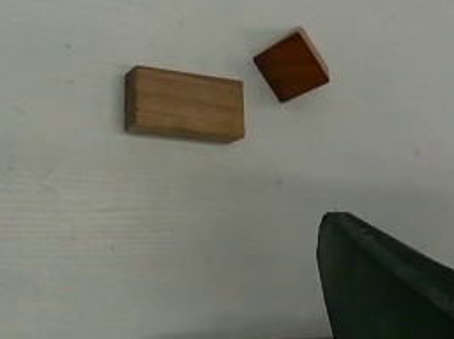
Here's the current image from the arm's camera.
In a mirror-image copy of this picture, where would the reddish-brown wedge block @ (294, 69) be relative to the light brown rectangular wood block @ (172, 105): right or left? left
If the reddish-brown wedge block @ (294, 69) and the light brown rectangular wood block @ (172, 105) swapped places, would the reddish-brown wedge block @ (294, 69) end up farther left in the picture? yes
